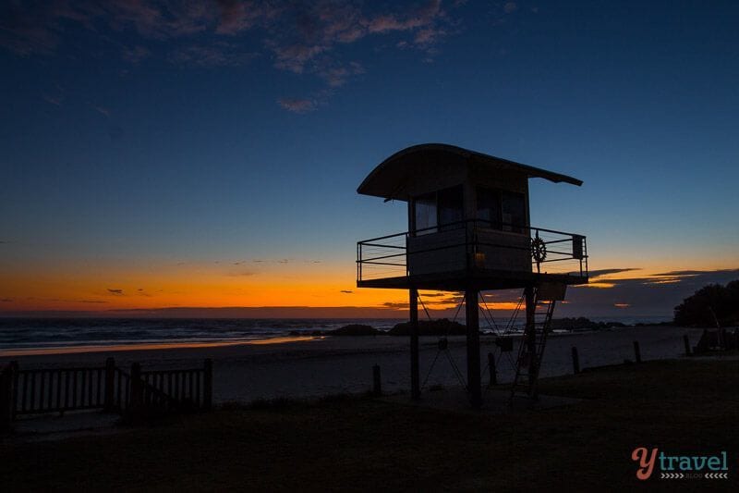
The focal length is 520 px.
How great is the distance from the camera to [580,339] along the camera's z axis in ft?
222

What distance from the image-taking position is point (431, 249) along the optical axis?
16953 mm

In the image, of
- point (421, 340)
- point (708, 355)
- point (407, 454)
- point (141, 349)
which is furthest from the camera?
point (421, 340)

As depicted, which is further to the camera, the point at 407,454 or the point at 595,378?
the point at 595,378

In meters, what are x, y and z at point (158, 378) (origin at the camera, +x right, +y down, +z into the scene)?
(-10.82, 6.77, 26.59)

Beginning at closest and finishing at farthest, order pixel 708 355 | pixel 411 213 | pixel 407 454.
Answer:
pixel 407 454 < pixel 411 213 < pixel 708 355

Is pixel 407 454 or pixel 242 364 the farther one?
pixel 242 364

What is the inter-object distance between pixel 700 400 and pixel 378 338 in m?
64.1

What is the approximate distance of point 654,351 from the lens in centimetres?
4519

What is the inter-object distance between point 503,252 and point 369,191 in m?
5.55

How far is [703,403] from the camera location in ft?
50.1

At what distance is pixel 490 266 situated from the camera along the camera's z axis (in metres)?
16.2

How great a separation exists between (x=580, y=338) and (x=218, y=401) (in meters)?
61.0

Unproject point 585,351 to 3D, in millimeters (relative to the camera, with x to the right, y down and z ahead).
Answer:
(19476, 9425, 46844)

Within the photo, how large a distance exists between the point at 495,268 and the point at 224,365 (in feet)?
80.0

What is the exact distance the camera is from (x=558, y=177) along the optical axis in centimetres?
1766

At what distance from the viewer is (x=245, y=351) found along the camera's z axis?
5016 centimetres

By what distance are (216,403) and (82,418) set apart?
5.23m

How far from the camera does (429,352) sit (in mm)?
48062

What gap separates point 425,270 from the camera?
17344 millimetres

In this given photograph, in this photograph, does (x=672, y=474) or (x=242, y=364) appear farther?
(x=242, y=364)

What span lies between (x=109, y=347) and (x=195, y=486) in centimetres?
5025

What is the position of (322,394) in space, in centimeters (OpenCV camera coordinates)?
(-203, 642, 2255)
